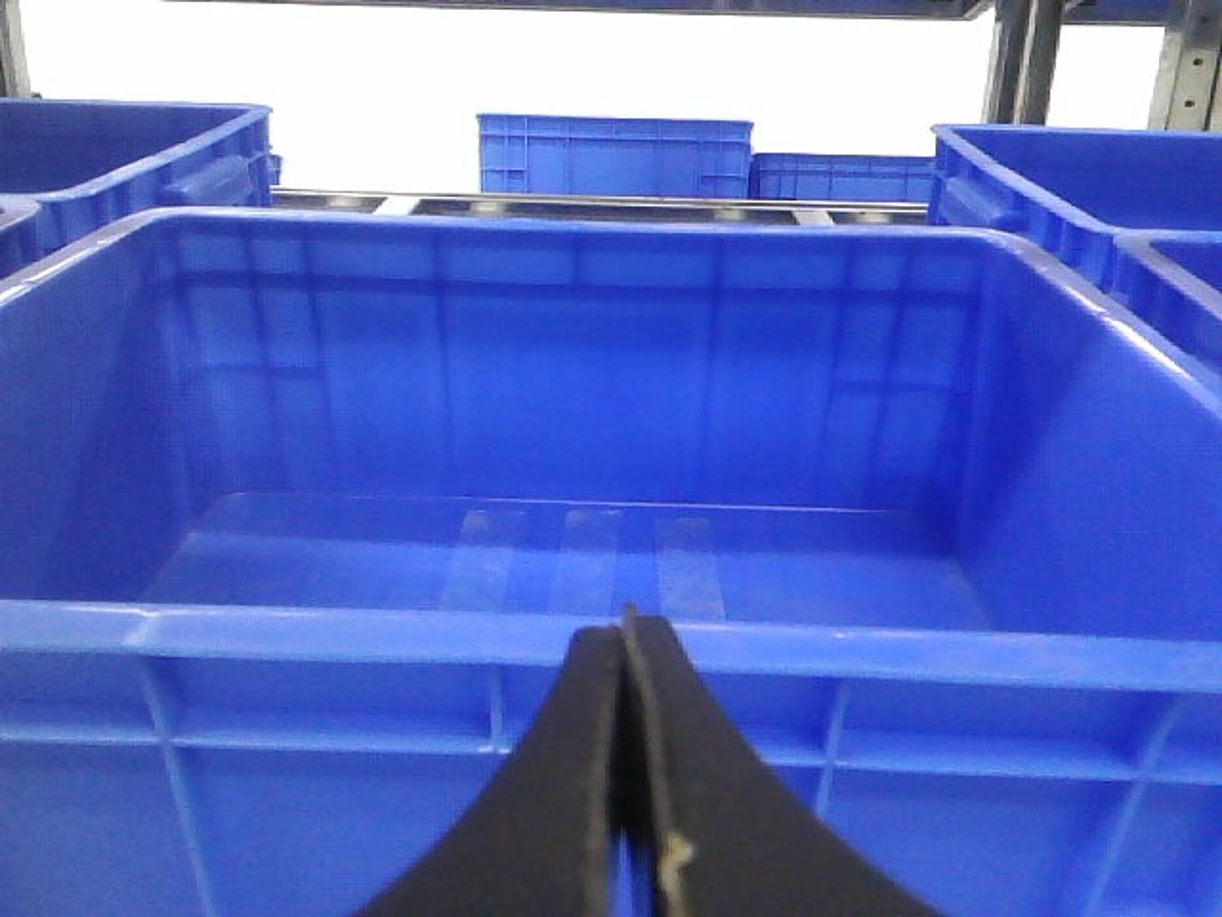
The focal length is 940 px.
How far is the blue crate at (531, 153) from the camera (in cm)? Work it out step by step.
True span ≈ 37.8 cm
Edge pixels: (482, 153), (750, 161)
Span in the image = √((750 - 482)² + (161 - 153)²) = 268 px
Distance from the camera = focal length × true span / span in the image = 940 × 37.8 / 268 = 132.6 cm
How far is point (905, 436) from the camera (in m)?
0.503
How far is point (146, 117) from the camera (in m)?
0.758
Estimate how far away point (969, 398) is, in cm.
47.6
